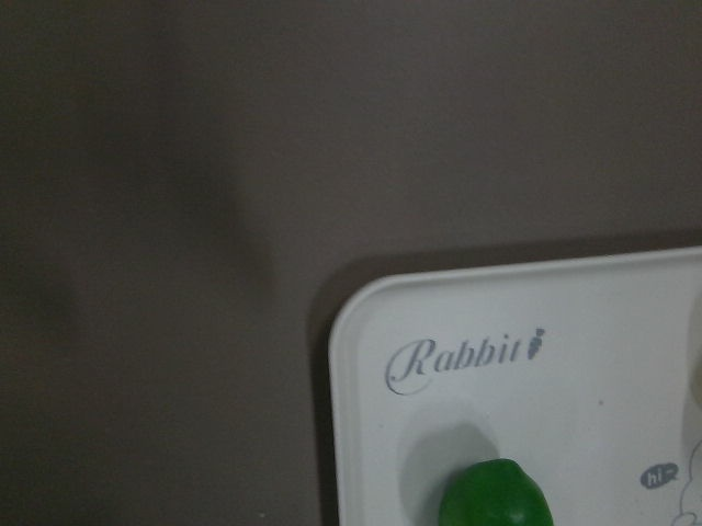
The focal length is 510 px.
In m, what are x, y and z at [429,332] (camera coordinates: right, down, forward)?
(0.038, 0.033, 0.252)

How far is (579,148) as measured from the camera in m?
0.257

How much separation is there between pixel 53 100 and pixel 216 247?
0.268ft

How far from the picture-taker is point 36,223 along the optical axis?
198 mm

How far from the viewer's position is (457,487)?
258 millimetres

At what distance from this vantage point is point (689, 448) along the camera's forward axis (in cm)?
31.4

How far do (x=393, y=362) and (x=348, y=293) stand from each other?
0.043 m

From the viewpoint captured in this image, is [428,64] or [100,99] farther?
[428,64]

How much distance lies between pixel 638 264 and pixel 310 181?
0.611 ft

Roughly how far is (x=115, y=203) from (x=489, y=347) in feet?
0.617

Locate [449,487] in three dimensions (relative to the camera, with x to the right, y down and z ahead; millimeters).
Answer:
(52, 118, 271)

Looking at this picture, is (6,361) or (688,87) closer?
(6,361)

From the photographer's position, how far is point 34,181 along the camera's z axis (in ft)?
0.641

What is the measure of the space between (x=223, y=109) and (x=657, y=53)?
218 mm

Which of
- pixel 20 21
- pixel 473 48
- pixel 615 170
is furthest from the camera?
pixel 615 170

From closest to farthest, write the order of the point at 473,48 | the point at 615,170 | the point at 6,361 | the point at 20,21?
the point at 20,21
the point at 6,361
the point at 473,48
the point at 615,170

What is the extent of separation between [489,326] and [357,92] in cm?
13.2

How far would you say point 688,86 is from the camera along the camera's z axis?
0.266m

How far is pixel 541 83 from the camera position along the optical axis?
245mm

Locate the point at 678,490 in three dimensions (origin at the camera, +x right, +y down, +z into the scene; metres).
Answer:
(0.205, 0.141, 0.318)

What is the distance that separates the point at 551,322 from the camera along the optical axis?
27.0 cm

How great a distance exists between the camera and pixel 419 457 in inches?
10.40

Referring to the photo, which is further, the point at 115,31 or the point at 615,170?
the point at 615,170
